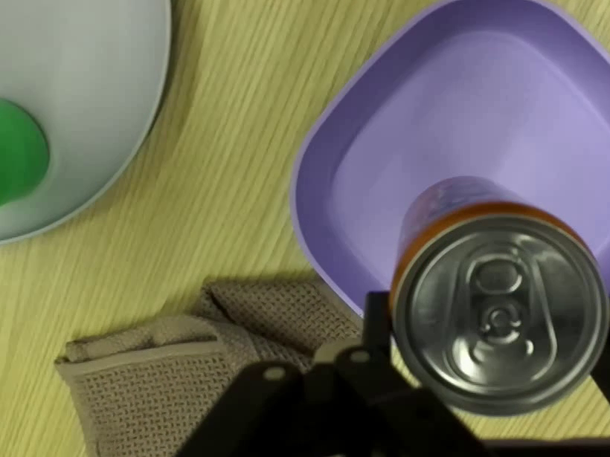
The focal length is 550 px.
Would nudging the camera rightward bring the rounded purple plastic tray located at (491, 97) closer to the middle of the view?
yes
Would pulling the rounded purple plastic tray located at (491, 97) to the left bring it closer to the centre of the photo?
yes
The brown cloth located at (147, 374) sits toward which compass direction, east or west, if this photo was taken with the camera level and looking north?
west
